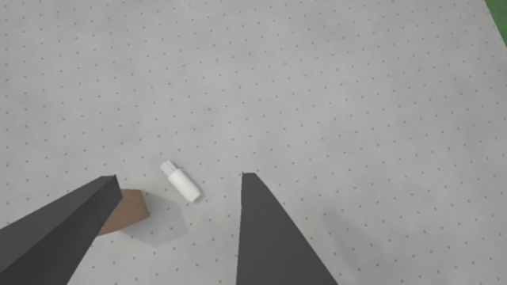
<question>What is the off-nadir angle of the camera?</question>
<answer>12°</answer>
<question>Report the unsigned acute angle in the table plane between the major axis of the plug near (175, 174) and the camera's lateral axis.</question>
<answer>46°</answer>
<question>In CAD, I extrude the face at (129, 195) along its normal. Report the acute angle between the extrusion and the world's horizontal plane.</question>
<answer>0°</answer>
